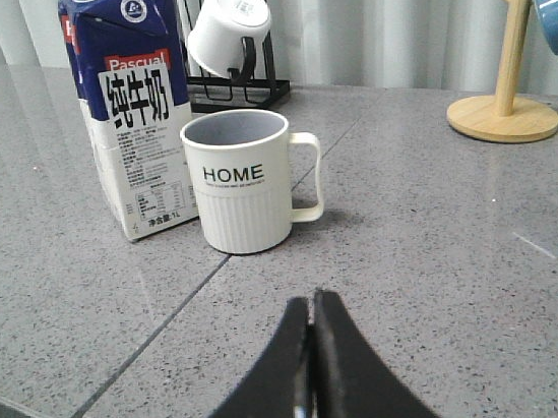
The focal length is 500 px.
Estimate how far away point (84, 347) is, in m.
0.32
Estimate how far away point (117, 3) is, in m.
0.35
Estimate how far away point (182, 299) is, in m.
0.36
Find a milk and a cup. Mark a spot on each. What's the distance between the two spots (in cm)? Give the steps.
Milk: pixel (131, 112), depth ~ 38.1 cm
Cup: pixel (241, 180), depth ~ 36.6 cm
Gap across the image ~ 9.9 cm
Depth gap = 38.1 - 36.6 = 1.5 cm
Total distance = sqrt(gap across the image**2 + depth gap**2) = sqrt(9.9**2 + 1.5**2) = 10.0 cm
